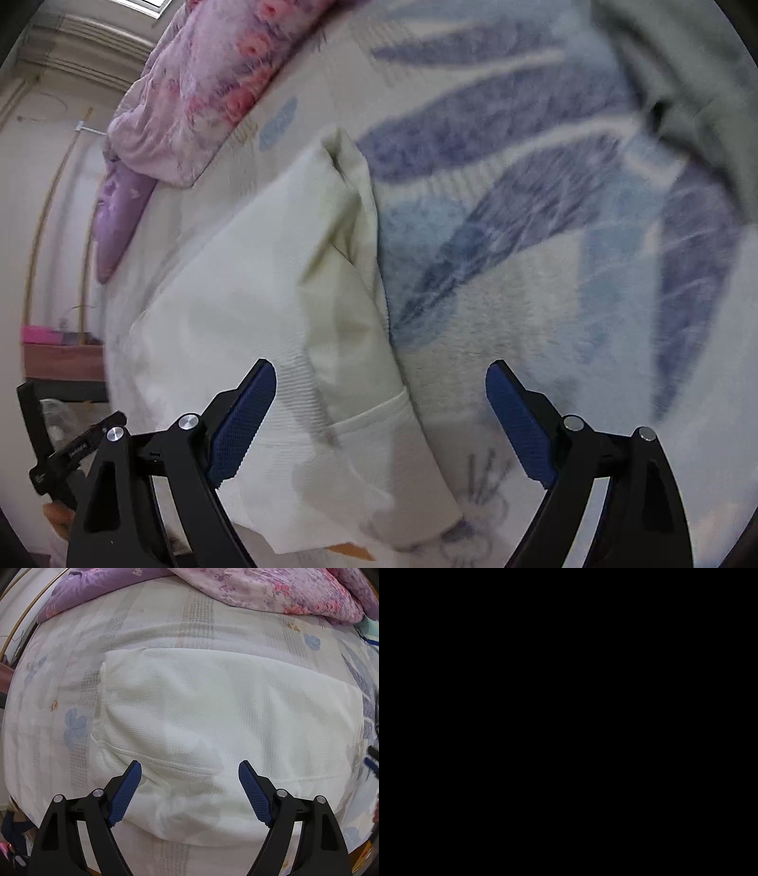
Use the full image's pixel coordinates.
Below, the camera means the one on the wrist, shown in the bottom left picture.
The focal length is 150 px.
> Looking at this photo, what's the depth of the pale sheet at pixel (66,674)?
0.29m
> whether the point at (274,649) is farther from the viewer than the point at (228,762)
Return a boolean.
true
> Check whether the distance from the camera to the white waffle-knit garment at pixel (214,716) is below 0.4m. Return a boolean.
true
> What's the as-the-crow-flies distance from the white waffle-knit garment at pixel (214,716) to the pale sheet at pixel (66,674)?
0.39m
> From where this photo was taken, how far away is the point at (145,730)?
0.21m
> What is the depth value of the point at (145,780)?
0.21m
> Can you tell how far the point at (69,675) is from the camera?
0.28m
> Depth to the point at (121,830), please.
0.21m
